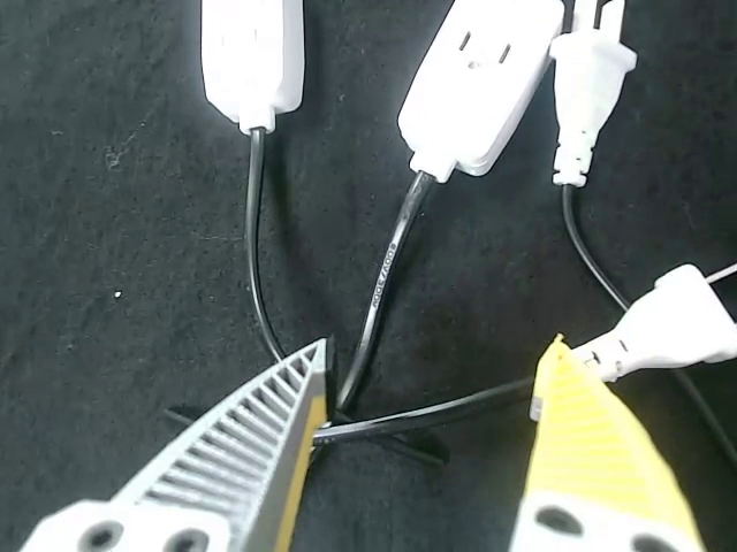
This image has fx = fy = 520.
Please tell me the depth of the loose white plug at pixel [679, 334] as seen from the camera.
12.3 cm
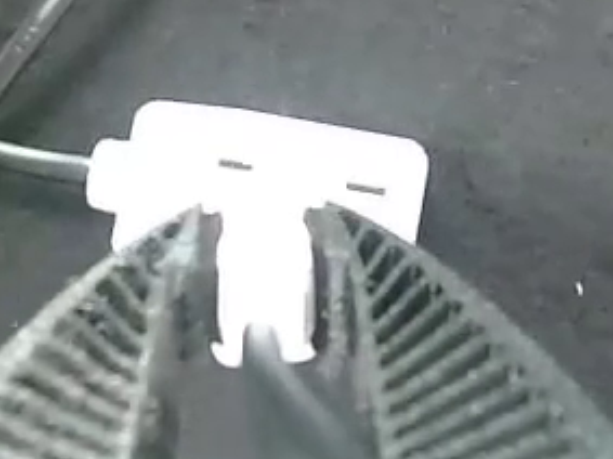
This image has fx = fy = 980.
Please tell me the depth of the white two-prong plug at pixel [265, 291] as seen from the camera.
12.2 cm
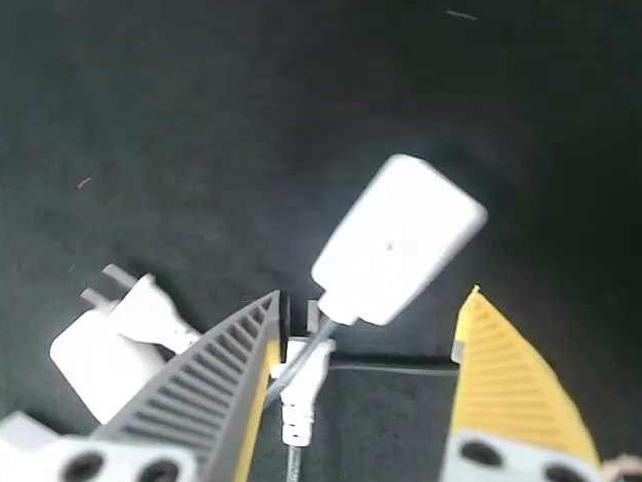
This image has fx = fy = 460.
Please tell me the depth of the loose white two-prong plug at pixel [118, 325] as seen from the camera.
18.2 cm
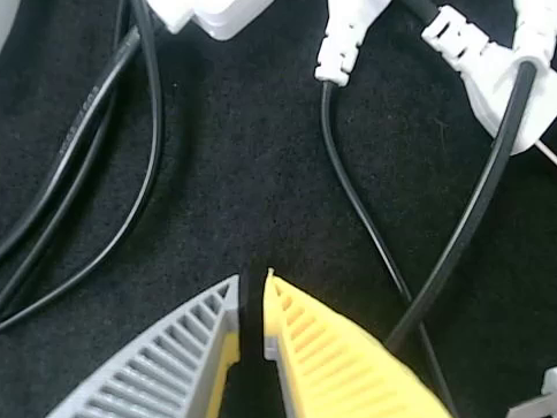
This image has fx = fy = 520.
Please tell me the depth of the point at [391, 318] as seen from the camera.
13.2 cm
